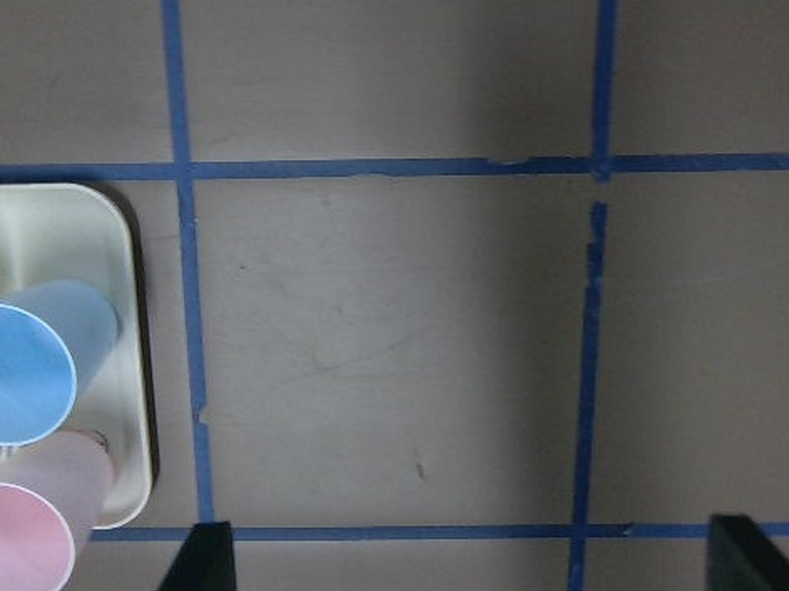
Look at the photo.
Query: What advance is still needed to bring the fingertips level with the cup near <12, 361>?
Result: Roughly 10 inches.
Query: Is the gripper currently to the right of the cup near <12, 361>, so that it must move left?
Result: yes
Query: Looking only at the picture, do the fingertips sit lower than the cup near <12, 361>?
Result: Yes.
